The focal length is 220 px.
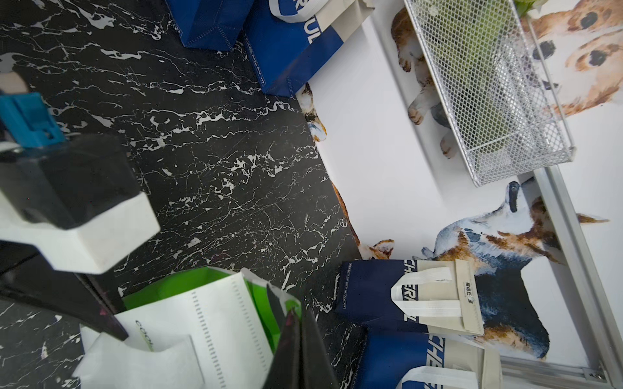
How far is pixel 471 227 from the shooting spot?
49.2 cm

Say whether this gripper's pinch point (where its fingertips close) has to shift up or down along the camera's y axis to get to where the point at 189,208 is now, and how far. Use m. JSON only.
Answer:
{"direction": "up", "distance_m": 0.033}

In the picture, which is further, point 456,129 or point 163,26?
point 163,26

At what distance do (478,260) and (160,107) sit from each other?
713mm

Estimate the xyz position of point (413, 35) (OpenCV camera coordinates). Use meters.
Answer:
(0.235, -0.320, 0.461)

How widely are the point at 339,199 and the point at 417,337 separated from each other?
0.365 m

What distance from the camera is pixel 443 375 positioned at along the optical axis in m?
0.410

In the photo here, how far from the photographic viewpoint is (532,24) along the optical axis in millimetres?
357

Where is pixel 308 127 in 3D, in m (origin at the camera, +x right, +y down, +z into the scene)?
(0.018, -0.190, 0.632)

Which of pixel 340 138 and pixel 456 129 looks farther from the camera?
pixel 340 138

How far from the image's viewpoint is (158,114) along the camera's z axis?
35.8cm

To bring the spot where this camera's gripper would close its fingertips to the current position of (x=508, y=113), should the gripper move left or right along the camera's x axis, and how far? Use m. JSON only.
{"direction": "right", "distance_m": 0.301}

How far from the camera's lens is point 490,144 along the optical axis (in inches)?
13.20

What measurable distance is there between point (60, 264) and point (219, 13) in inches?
18.54

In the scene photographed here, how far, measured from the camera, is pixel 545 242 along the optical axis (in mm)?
425

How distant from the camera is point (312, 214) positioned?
21.57 inches

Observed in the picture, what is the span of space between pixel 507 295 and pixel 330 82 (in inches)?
25.02

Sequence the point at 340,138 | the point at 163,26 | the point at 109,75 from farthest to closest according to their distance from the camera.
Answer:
the point at 340,138 → the point at 163,26 → the point at 109,75

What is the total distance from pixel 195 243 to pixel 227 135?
208 millimetres

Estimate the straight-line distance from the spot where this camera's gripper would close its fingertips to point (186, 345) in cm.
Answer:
8.7

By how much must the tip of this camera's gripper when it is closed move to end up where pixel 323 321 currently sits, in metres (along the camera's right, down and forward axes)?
(0.045, 0.206, 0.387)

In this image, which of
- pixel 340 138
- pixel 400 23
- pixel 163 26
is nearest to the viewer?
pixel 163 26

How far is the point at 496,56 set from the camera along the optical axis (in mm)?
308

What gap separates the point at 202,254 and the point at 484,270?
1.978ft

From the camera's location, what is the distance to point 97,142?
0.082 m

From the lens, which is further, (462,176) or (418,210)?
(418,210)

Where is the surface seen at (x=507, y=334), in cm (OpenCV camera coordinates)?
(48.0, 29.8, 50.7)
